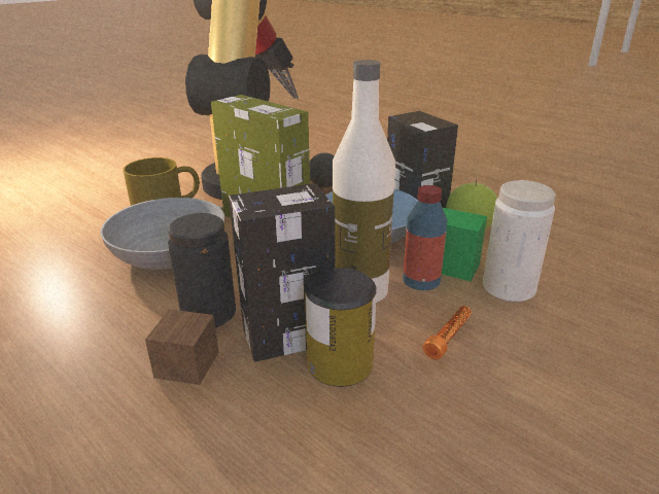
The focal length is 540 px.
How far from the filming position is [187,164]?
3.803 ft

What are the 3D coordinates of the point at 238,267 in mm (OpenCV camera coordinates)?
(-102, 22, 600)

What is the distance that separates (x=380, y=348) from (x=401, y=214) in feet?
1.03

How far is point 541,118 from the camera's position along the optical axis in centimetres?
143.6

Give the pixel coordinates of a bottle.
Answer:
[425,241]

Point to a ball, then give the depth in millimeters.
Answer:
(321, 169), 1001 millimeters

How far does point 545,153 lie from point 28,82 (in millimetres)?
1687

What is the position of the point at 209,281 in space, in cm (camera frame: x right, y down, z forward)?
(-14.0, 4.0, 62.6)

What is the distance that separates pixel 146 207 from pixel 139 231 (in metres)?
0.04

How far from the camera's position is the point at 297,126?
783 mm

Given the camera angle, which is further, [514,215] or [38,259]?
[38,259]

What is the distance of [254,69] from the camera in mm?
914

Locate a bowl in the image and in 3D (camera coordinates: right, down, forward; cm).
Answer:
(149, 230), at (-28.8, -2.7, 85.8)

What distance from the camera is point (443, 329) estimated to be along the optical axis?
0.63 metres

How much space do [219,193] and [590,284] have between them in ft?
2.08

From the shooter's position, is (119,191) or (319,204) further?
(119,191)

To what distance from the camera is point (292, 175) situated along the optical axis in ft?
2.66

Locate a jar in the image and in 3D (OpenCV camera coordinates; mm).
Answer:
(202,266), at (-146, 22, 613)

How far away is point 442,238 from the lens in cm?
70.3

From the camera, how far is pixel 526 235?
65.4 centimetres

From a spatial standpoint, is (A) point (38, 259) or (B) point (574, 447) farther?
(A) point (38, 259)
